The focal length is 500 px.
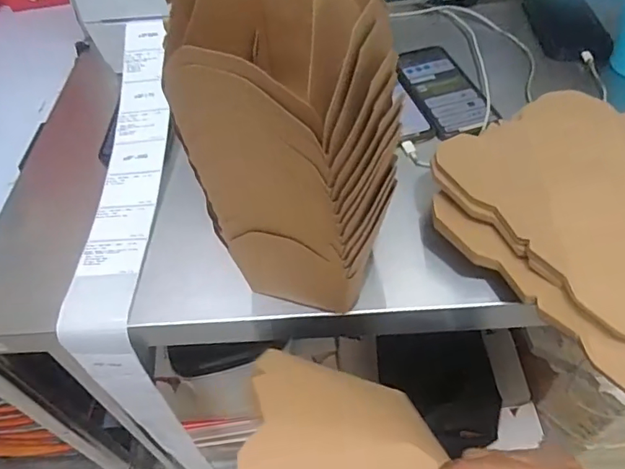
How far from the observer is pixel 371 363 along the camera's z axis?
80.2 centimetres

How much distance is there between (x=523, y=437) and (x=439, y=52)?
0.555 m

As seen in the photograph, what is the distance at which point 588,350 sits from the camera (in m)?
0.391

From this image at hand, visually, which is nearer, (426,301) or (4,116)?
(426,301)

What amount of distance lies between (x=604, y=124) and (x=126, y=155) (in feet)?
1.714

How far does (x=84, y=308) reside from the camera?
454mm

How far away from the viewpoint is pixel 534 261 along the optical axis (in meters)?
0.425

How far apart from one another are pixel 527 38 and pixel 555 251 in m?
0.407

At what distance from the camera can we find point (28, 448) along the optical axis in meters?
1.031

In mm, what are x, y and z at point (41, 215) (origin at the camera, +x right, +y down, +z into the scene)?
(-325, -23, 598)

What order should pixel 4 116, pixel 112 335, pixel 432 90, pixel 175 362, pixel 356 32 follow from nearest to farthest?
pixel 356 32 → pixel 112 335 → pixel 432 90 → pixel 175 362 → pixel 4 116

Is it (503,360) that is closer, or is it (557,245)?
(557,245)

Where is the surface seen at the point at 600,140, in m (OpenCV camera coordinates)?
(0.297, -0.097, 0.508)

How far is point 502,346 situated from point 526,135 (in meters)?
0.387

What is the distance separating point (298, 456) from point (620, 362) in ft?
0.857

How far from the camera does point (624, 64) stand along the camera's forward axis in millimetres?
634

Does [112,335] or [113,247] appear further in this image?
[113,247]

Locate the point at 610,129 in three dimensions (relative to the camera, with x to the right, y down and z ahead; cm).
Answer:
(31.1, -11.0, 51.4)

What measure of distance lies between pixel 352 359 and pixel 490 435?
0.224m

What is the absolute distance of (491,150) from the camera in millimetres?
524

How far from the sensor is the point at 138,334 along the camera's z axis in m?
0.467

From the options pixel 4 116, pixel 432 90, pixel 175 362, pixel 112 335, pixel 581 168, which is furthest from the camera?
pixel 4 116

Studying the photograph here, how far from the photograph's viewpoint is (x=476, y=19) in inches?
28.33
